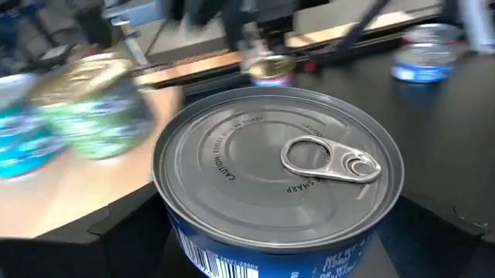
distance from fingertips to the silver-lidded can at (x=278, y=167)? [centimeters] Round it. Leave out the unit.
3
